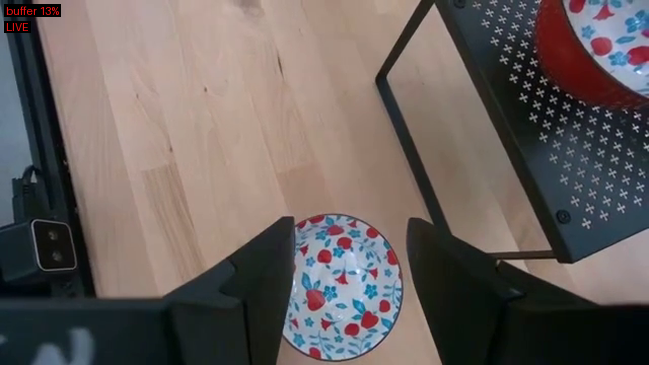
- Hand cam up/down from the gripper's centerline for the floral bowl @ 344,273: down
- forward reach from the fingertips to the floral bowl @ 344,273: 18 centimetres
